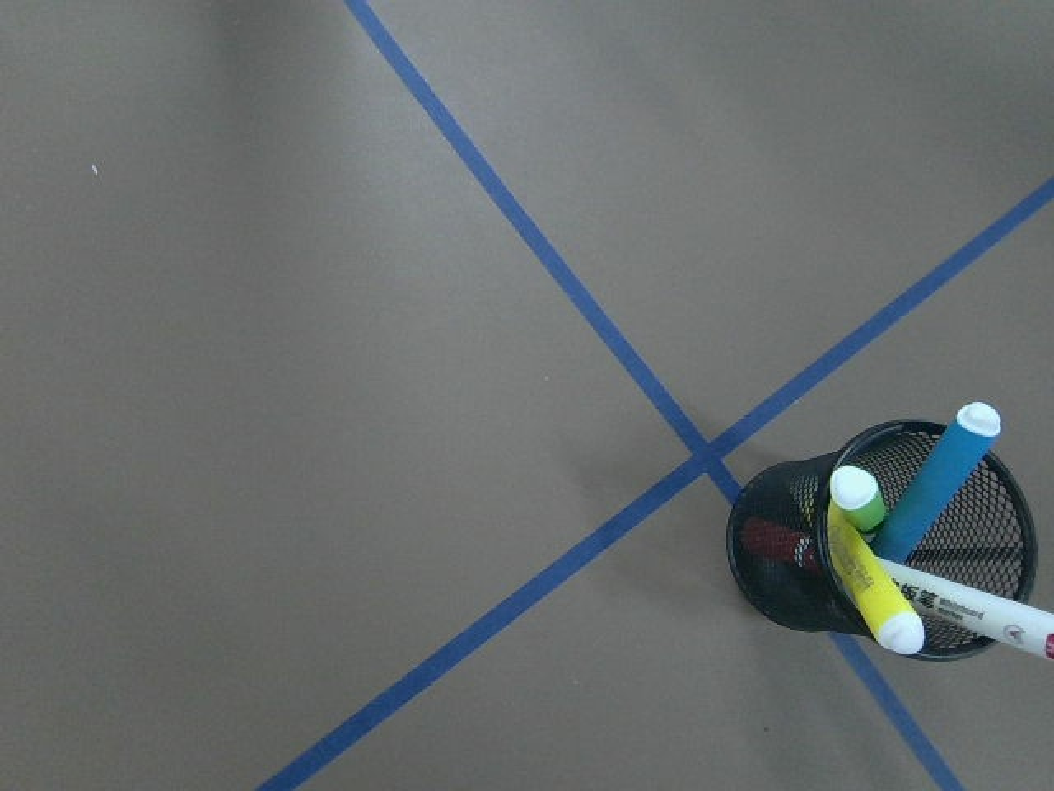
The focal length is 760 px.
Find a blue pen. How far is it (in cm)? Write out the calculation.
Location: (964, 444)
Edge pixels: (920, 470), (954, 495)
Apparent span = √((954 − 920)² + (495 − 470)²) = 42 px
True span ≈ 1.5 cm
Depth = focal length × true span / apparent span = 760 × 1.5 / 42 = 27.1 cm
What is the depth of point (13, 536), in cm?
33.8
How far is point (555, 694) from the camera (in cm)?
35.1
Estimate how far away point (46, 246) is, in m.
0.37
